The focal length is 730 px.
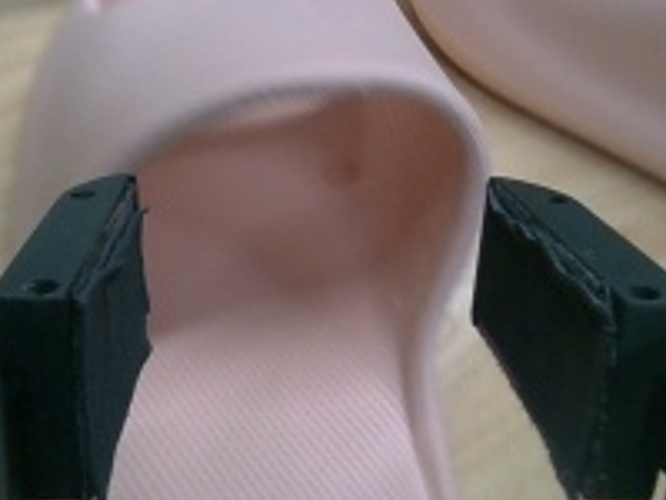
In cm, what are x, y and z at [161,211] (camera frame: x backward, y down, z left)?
(-19.5, -1.1, 4.7)

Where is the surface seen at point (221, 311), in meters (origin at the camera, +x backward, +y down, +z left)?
(-0.191, 0.016, 0.030)

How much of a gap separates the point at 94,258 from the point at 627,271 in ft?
0.203

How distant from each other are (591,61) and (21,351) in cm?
21.7

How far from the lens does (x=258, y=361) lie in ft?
0.614

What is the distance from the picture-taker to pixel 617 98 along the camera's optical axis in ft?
0.812

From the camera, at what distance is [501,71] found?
0.255 m

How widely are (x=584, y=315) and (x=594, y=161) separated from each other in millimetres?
198

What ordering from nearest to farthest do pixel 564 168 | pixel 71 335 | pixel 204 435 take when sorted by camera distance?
pixel 71 335
pixel 204 435
pixel 564 168

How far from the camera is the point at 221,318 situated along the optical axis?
0.625 ft

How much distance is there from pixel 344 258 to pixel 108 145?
0.083m

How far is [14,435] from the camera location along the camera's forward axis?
77 mm

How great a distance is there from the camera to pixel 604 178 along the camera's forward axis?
26.4 centimetres

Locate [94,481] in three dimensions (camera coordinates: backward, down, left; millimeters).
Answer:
(-81, 27, 28)

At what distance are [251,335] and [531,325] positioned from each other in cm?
10.6

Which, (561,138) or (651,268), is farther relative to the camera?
(561,138)

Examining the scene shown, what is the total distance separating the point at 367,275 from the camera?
0.653ft

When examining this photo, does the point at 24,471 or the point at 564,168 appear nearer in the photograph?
the point at 24,471

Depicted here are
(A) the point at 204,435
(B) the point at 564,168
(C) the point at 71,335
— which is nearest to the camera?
(C) the point at 71,335

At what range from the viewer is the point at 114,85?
14.7cm

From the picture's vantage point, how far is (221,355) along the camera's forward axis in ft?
0.608

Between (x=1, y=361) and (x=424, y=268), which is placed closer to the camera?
(x=1, y=361)
